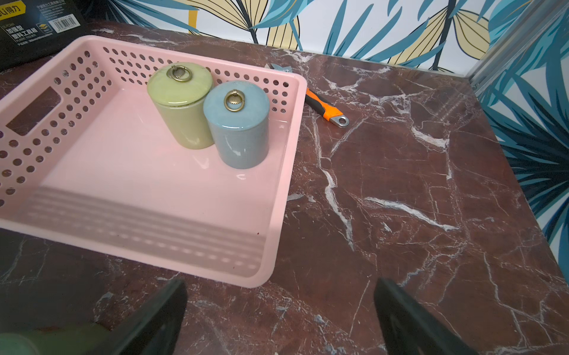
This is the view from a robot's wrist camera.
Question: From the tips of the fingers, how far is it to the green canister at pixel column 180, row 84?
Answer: It measures 9.5 inches.

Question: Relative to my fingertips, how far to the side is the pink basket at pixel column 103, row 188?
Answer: 9.5 inches to the left, more or less.

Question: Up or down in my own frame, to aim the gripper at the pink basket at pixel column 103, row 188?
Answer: To aim directly at the pink basket at pixel column 103, row 188, the end effector must shift, in its own frame, down.

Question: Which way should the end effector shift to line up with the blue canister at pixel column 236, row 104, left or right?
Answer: The blue canister at pixel column 236, row 104? left.

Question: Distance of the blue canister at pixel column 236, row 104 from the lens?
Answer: Around 9.1 inches.

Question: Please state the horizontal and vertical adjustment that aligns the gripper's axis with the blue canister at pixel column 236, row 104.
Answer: You'd move 2.1 inches to the left and 2.1 inches up.

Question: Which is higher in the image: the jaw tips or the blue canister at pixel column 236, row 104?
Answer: The blue canister at pixel column 236, row 104 is higher in the image.

